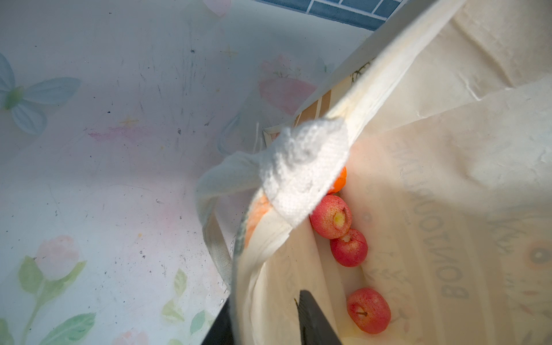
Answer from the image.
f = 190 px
distance from camera to the bag seen at (x=448, y=179)?
Answer: 0.213 m.
I'm checking: pixel (x=356, y=247) further than 0.2 m from the camera?
Answer: Yep.
Is distance camera to pixel (x=487, y=226) smaller than 0.34 m?
Answer: Yep.
Out of pixel (x=189, y=111) and pixel (x=407, y=111), which is closer in?
Answer: Pixel (x=407, y=111).
